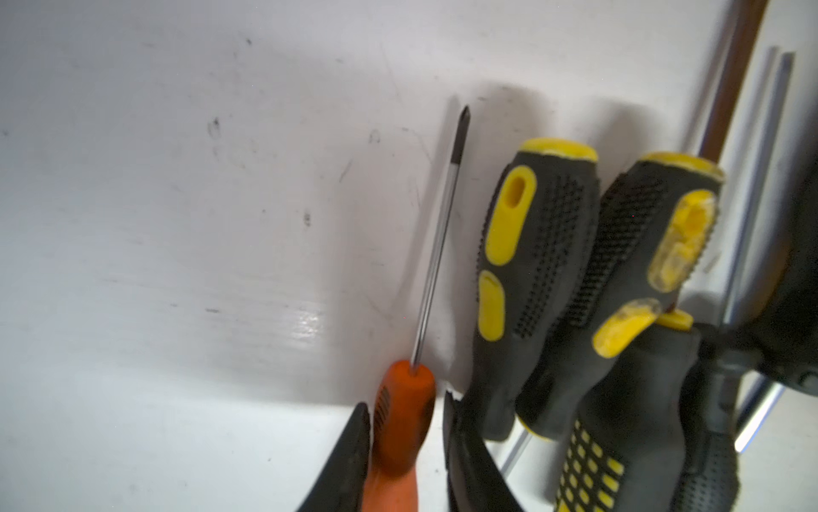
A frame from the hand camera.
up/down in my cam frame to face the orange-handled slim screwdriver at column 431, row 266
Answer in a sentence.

The gripper should go up.

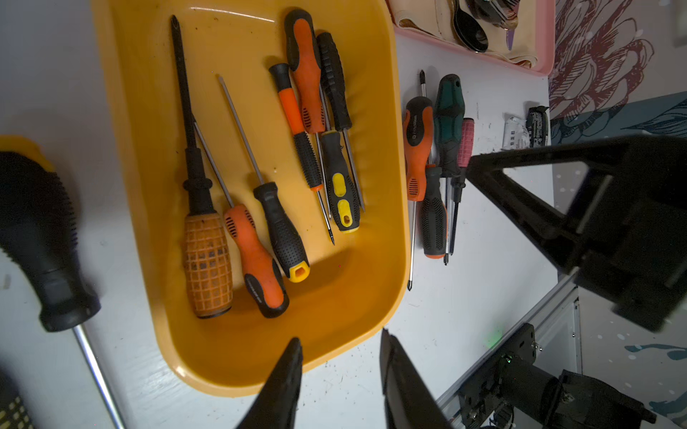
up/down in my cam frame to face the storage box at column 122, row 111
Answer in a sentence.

The gripper should go up.

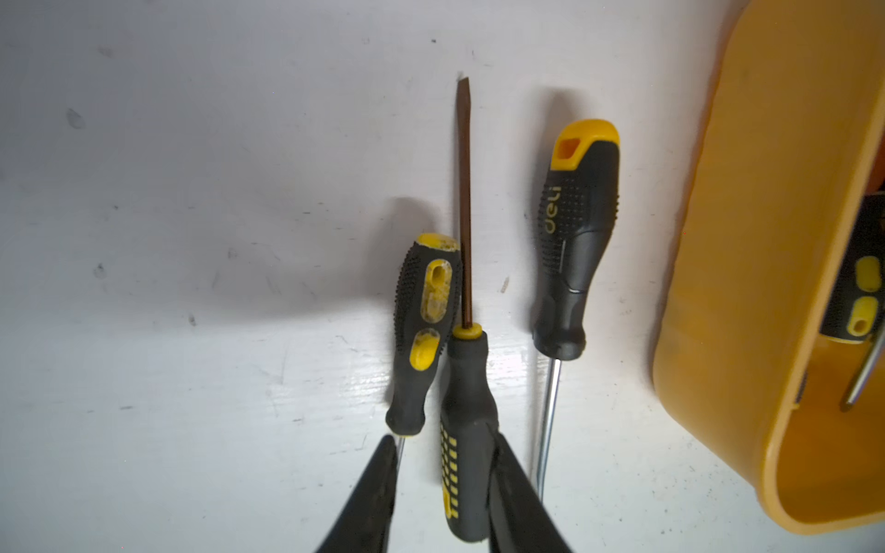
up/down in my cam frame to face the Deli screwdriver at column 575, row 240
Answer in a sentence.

The gripper should go up.

